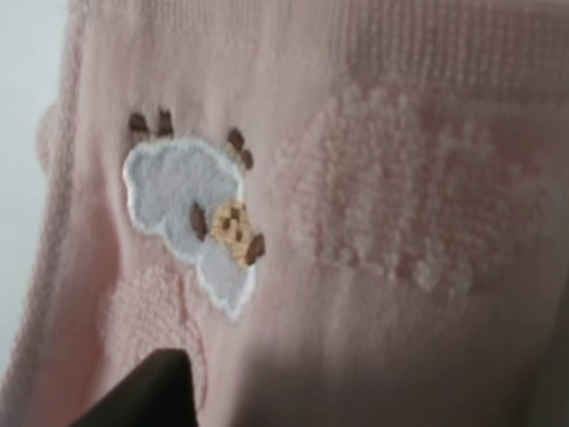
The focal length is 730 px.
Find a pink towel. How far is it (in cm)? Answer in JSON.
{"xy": [320, 151], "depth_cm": 10.7}
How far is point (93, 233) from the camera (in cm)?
14.8
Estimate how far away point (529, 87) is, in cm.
10.1
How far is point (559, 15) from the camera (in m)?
0.10
